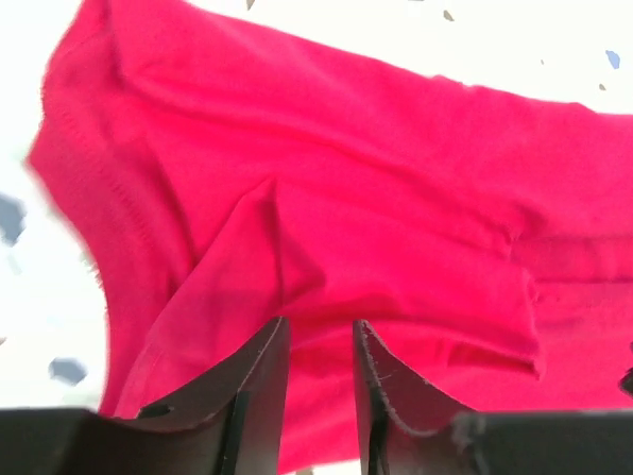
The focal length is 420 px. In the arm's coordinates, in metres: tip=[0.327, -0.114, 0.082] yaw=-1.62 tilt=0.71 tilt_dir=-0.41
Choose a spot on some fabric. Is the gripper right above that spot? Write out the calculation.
Fabric: pixel (246, 174)
Going straight down, the gripper lands at: (289, 286)
Gap right in the picture ≈ -0.019 m
Gap up in the picture ≈ 0.053 m
Picture right, in the arm's axes = (cos(yaw), sin(yaw)) = (cos(-1.62), sin(-1.62)) = (-0.049, -0.999)
Picture up, in the arm's axes = (-sin(yaw), cos(yaw)) = (0.999, -0.049)
Move = gap right * picture right + gap up * picture up = -0.019 * (-0.049, -0.999) + 0.053 * (0.999, -0.049) = (0.054, 0.016) m
Target = tip + move = (0.327, -0.114) + (0.054, 0.016) = (0.381, -0.098) m
Length of the move = sqrt(0.054^2 + 0.016^2) = 0.056 m
Lined up (within 0.02 m)? 0.056 >= 0.02, so no
